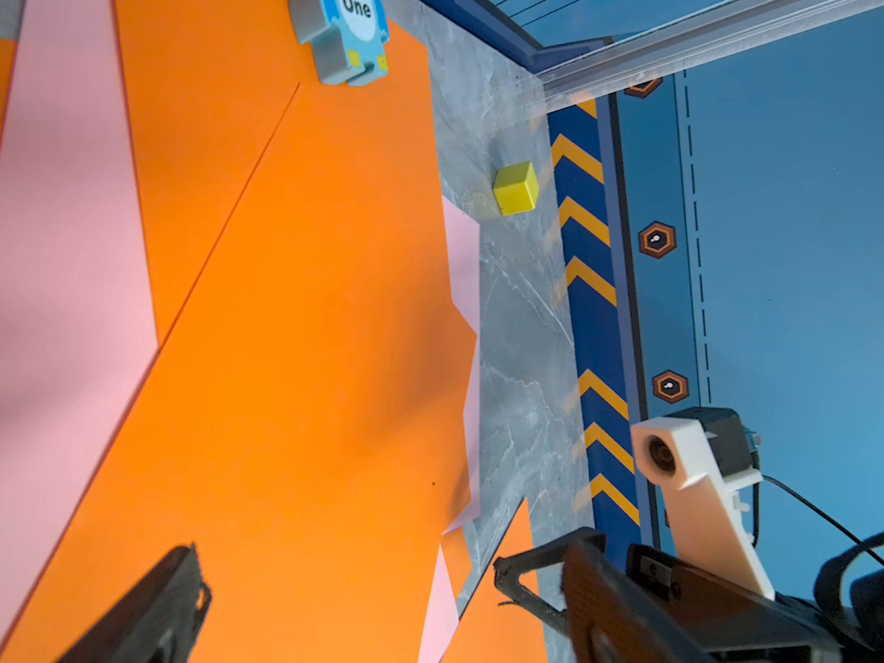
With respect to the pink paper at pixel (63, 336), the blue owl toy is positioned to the right in the frame.
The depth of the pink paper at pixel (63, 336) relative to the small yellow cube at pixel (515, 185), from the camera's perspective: closer.
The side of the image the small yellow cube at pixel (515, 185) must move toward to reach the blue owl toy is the left.
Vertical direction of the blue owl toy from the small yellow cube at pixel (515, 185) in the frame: up
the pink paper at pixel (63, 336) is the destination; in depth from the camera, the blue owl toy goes closer
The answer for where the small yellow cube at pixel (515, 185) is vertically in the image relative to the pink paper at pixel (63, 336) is up.
